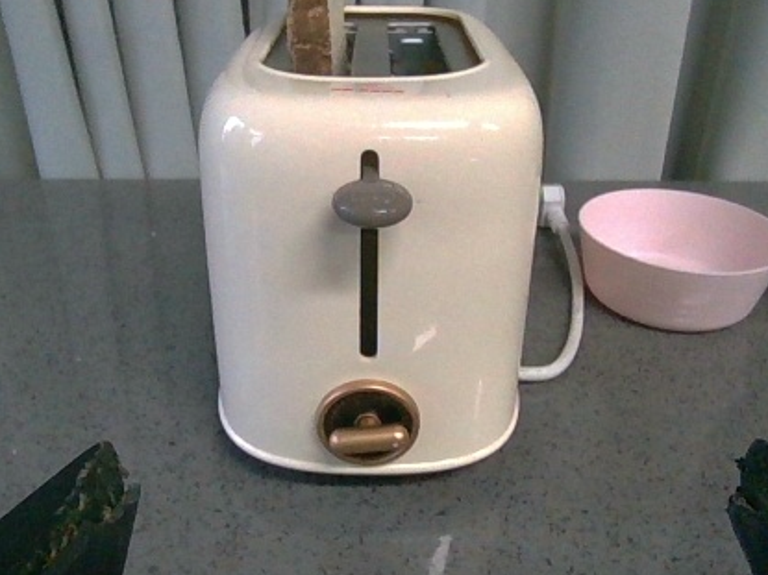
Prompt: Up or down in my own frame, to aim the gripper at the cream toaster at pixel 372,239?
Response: down

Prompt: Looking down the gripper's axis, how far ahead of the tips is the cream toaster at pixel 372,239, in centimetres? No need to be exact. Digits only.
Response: 13

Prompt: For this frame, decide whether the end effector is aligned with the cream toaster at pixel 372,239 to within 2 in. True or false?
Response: true

